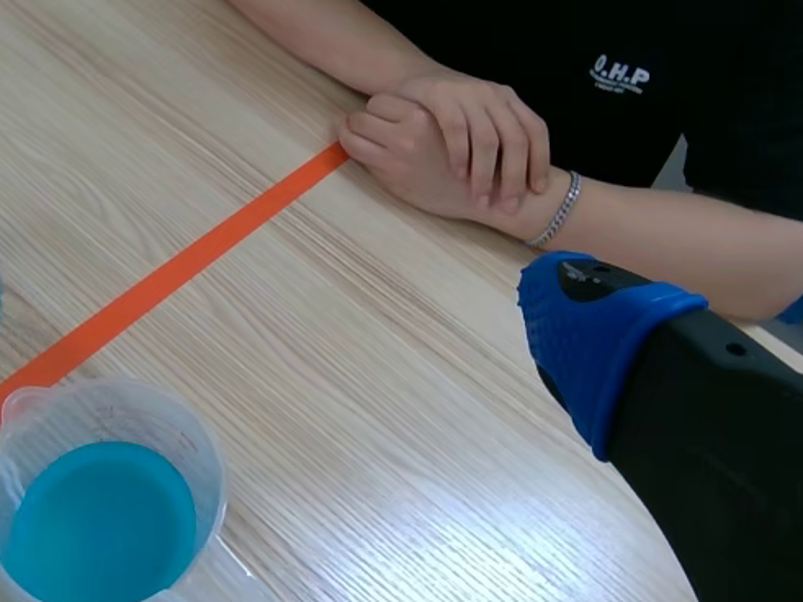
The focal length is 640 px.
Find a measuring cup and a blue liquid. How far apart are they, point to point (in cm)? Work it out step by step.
Measuring cup: pixel (44, 422), depth ≈ 27.3 cm
Blue liquid: pixel (103, 529), depth ≈ 29.9 cm
Offset in the image plane ≈ 5.9 cm
Depth offset = 29.9 - 27.3 = 2.6 cm
Distance = √(offset in the image plane² + depth offset²) = √(5.9² + 2.6²) = 6.4 cm
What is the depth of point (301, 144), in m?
0.527
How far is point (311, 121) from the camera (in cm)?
54.8
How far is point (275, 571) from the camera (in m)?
0.325
